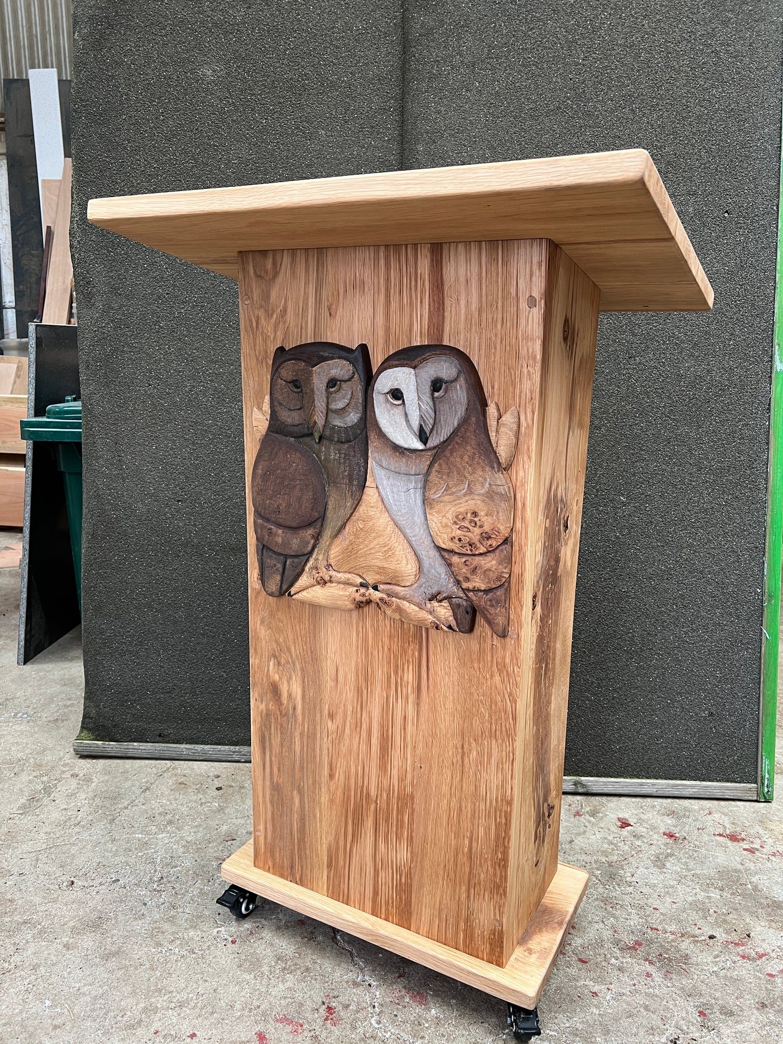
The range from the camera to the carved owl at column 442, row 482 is 60.0 in.
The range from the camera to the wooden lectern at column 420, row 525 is 61.1 in.
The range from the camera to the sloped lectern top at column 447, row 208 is 51.4 in.
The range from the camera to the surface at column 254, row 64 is 87.6 in.
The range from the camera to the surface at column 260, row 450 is 66.3 in.
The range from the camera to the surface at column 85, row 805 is 88.8 in.
